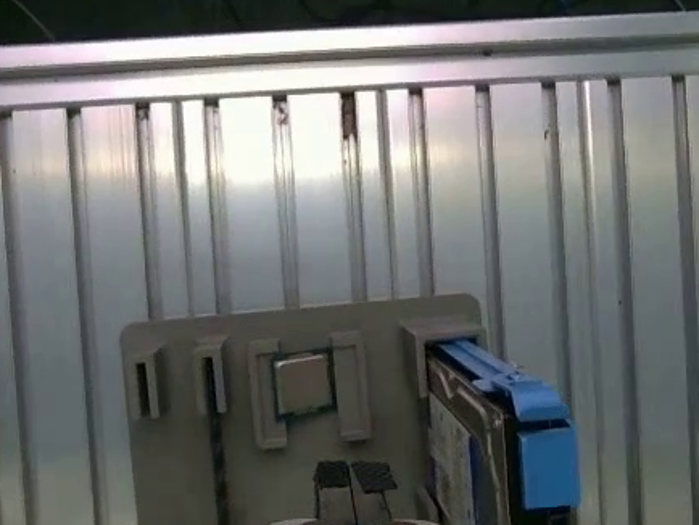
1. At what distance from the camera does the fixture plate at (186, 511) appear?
about 36.5 centimetres
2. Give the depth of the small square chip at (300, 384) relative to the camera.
about 35.8 centimetres
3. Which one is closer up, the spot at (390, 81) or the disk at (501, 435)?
the disk at (501, 435)
